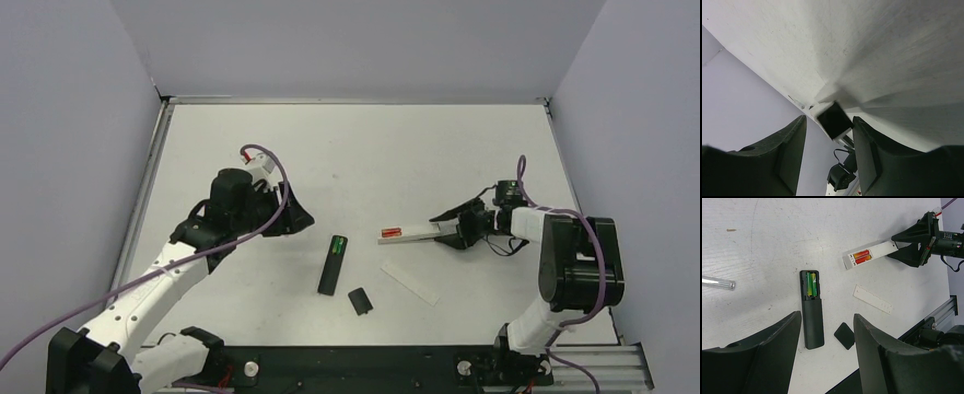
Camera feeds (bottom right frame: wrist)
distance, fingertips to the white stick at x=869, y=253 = 263 millimetres
